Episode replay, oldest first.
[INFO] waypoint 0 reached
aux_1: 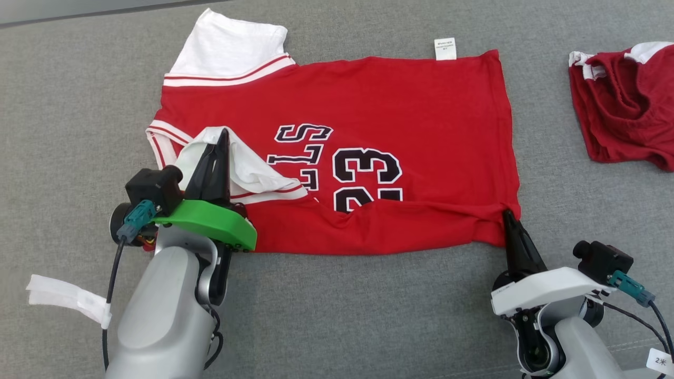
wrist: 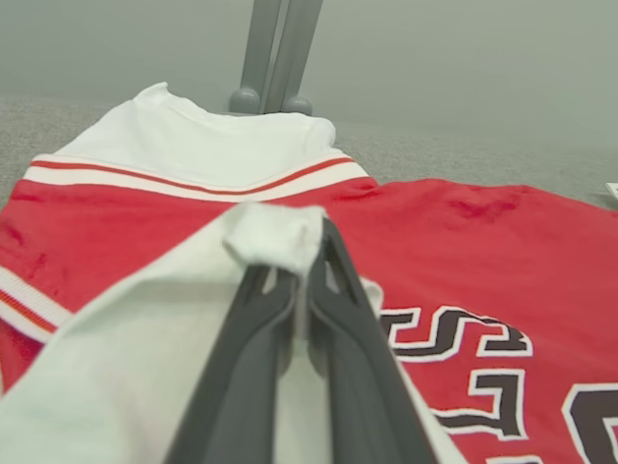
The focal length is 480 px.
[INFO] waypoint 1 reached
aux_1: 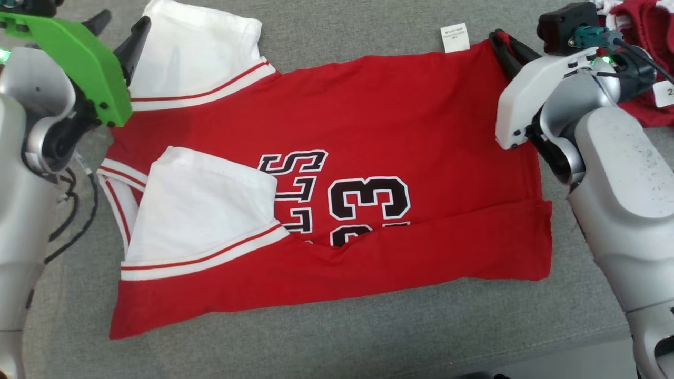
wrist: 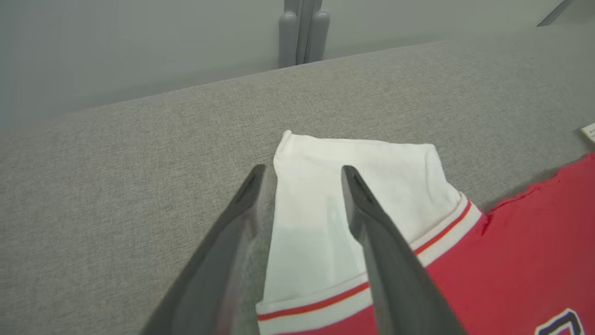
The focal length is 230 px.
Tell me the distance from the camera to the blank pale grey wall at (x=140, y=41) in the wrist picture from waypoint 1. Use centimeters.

39.6

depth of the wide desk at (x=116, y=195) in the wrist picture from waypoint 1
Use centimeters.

15.3

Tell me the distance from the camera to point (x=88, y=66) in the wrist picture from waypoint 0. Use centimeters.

53.3

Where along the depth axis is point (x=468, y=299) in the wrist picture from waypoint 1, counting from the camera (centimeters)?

13.8

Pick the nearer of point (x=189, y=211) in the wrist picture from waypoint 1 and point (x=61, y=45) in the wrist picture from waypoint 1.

point (x=189, y=211) in the wrist picture from waypoint 1

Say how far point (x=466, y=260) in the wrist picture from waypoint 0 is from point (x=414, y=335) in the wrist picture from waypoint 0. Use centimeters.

6.1

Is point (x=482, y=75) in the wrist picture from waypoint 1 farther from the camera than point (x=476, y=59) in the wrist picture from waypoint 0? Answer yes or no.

No

